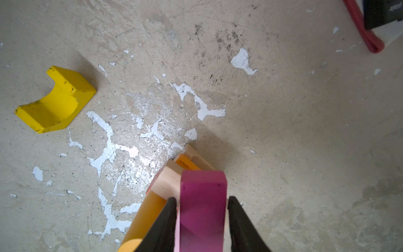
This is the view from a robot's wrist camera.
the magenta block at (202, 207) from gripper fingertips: 0.007 meters
